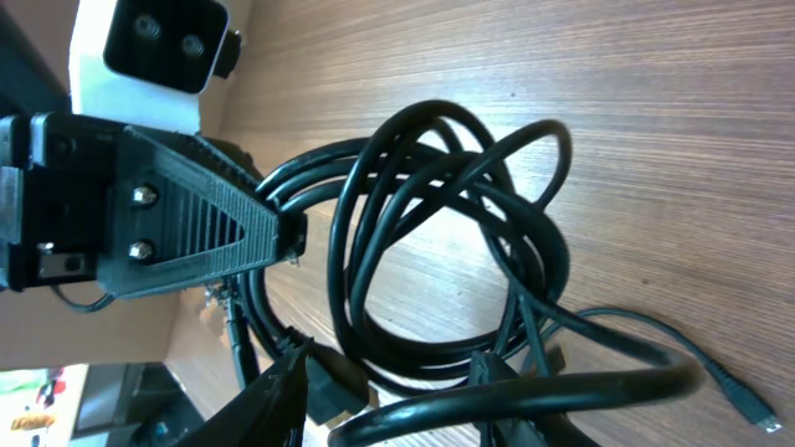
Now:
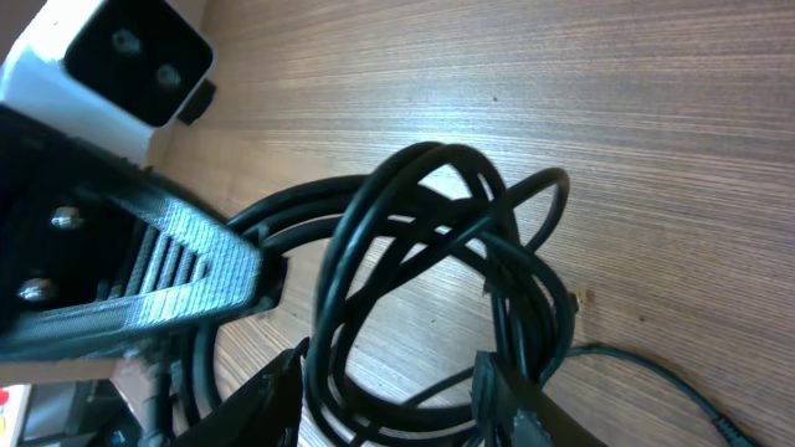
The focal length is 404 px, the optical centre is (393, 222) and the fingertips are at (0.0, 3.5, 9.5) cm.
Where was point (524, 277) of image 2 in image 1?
[521, 223]
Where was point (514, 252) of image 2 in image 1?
[508, 200]
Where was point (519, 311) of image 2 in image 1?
[519, 251]
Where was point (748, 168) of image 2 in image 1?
[736, 145]
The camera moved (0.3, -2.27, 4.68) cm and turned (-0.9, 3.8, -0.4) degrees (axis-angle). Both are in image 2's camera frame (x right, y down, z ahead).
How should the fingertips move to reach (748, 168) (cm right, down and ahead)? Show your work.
Same point in image 1: (736, 145)
Lens distortion: small
With the camera's turn undone = (736, 145) rotated by (0.9, -3.8, 0.4) degrees = (694, 145)
Parallax in x = 694 - 748 = -54 px
Pixels from centre = 694 - 393 = 301 px
Depth = (focal length * move right - pixels from centre * move ahead) / parallax = (404 * 0.3 - 301 * 4.68) / (-54) = (121.2 - 1408.68) / (-54) = -1287.48 / (-54) = 23.8 cm
Right of the camera: about 21.2 cm
Down from the camera: about -3.3 cm
Offset = (right, down, depth) - fingertips = (21.2, -3.3, 23.8) - (0.0, 3.5, 9.5) = (21.2, -6.8, 14.3) cm
Would closing now pinch that exact spot? no
